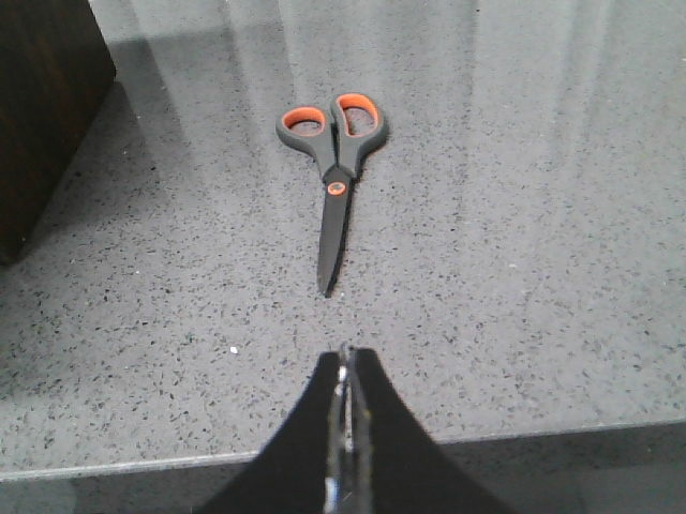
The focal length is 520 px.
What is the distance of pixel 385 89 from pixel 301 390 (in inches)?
11.04

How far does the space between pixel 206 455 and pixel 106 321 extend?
9.9 cm

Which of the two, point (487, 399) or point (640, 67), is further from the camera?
point (640, 67)

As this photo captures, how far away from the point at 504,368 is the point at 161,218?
22.1 centimetres

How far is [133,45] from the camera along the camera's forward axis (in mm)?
554

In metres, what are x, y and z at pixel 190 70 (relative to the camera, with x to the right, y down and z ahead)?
(-0.146, -0.164, 0.493)

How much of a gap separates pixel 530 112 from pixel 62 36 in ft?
1.14

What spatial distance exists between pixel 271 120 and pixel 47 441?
26.7cm

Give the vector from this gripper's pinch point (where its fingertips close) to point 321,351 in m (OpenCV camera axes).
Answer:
(-0.013, 0.017, 0.126)

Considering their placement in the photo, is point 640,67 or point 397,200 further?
point 640,67

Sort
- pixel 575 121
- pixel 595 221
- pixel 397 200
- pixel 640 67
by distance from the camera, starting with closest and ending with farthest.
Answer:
pixel 595 221, pixel 397 200, pixel 575 121, pixel 640 67

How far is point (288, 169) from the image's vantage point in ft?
1.17

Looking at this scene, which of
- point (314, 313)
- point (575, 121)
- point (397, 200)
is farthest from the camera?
point (575, 121)

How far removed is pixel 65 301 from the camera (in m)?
0.28

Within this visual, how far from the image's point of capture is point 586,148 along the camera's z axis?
0.34 meters

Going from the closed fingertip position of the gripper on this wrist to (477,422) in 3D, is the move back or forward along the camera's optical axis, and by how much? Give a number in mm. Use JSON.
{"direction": "forward", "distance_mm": 94}

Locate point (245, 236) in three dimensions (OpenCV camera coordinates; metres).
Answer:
(-0.060, -0.006, 0.309)

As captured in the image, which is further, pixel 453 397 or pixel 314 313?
pixel 314 313

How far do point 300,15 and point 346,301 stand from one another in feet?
1.37

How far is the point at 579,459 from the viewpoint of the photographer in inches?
8.42

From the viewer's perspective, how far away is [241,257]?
29.5 cm

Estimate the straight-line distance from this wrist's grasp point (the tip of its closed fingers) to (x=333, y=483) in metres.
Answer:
0.05

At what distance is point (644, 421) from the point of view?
0.20 meters

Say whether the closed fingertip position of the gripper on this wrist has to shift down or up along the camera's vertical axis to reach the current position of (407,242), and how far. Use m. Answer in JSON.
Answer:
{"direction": "up", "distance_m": 0.034}

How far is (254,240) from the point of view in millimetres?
305

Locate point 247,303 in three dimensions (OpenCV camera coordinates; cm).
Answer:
(-5.1, 3.0, 26.9)

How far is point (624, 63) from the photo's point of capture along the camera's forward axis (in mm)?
421
